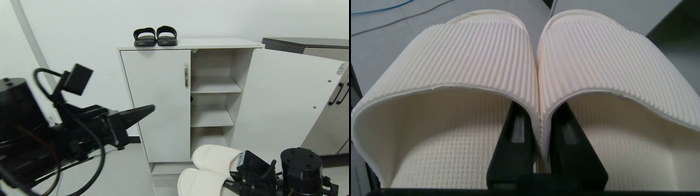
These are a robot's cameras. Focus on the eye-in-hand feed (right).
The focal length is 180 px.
What's the z-distance of the surface at (422, 25) from the camera? [centimetres] 73 centimeters.
